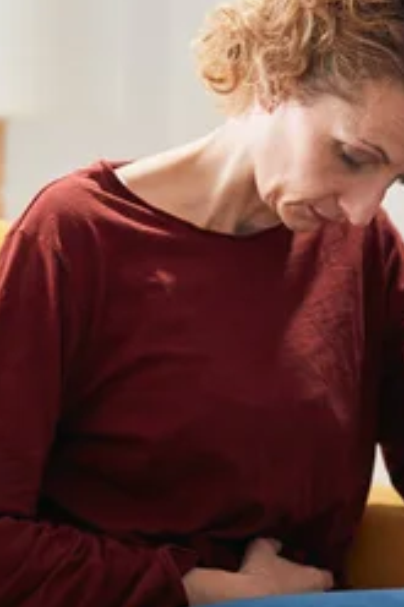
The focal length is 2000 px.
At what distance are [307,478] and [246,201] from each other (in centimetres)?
29

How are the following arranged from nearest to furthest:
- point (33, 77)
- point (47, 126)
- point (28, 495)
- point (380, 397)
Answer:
point (28, 495) → point (380, 397) → point (33, 77) → point (47, 126)

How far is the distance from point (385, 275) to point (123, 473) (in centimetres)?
42

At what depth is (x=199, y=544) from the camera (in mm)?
1946

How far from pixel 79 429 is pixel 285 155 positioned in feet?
1.08

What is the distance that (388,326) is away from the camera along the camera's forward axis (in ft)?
7.19

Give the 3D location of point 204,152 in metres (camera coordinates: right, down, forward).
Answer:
(0.00, -0.15, 2.04)

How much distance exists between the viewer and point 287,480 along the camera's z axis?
197 centimetres

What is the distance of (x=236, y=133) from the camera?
202cm

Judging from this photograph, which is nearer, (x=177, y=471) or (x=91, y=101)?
(x=177, y=471)

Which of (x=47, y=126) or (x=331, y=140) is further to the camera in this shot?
(x=47, y=126)

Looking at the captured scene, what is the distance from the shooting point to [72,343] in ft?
6.24

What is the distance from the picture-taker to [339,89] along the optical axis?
189cm

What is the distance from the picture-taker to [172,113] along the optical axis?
4.02 metres

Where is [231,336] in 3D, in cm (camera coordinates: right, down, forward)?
(3, 3, 198)

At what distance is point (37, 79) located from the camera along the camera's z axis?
3.09m

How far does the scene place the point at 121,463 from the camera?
6.31 ft

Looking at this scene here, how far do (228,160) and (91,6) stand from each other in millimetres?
1163

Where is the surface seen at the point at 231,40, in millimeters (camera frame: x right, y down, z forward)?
(29, -261, 1983)

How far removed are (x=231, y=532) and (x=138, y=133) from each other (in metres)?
2.10

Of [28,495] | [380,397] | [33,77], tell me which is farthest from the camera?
[33,77]

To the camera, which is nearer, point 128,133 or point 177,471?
point 177,471

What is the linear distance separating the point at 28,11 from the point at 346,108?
49.7 inches
